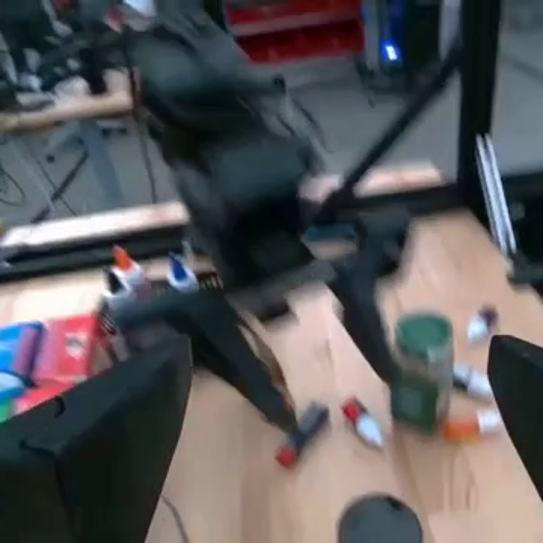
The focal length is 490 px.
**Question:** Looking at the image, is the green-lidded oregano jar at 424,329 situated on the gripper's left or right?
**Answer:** Looks like right.

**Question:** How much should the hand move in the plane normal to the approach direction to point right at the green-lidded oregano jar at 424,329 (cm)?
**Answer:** Shift 8.6 cm right and 11.4 cm down.

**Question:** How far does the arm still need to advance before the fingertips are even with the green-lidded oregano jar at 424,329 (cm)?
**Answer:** Around 24.8 cm forward.

